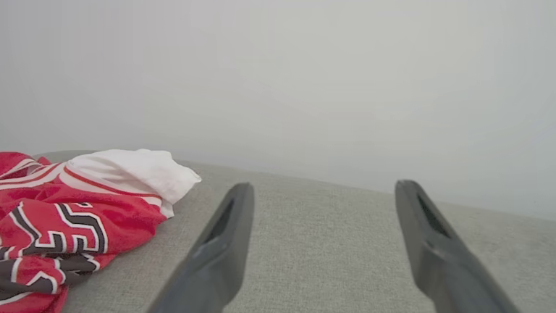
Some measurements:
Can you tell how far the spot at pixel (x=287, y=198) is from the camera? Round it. 44 centimetres
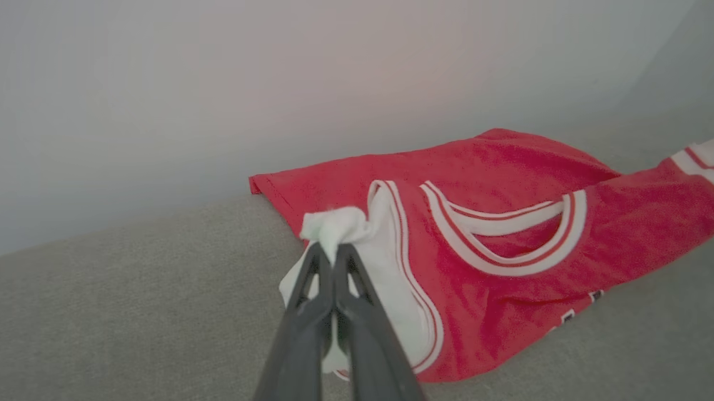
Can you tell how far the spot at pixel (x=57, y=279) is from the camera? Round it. 27 centimetres
